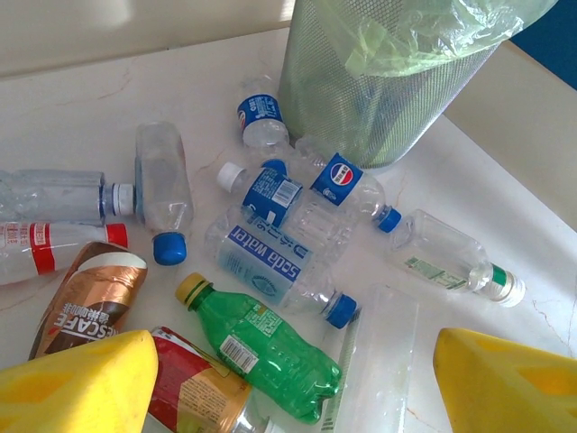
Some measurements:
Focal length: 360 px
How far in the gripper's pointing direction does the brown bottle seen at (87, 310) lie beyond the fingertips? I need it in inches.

About 5.5 inches.

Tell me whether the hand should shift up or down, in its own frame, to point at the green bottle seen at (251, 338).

Down.

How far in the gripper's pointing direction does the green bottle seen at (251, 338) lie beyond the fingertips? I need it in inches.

About 5.7 inches.

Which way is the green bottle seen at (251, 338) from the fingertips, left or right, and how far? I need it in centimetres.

Left 3.3 centimetres.

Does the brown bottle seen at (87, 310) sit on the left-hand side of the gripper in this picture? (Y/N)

Y.

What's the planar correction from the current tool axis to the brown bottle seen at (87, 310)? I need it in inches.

Left 6.2 inches, down 4.3 inches.

